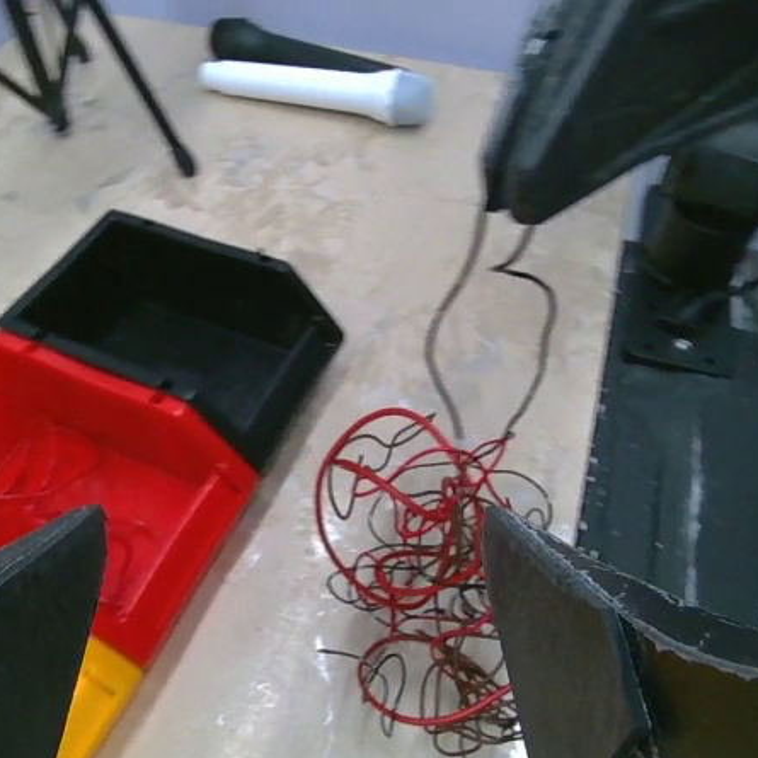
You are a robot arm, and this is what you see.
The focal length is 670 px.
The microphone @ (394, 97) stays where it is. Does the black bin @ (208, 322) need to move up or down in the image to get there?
up
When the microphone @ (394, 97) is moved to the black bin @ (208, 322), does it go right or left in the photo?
left
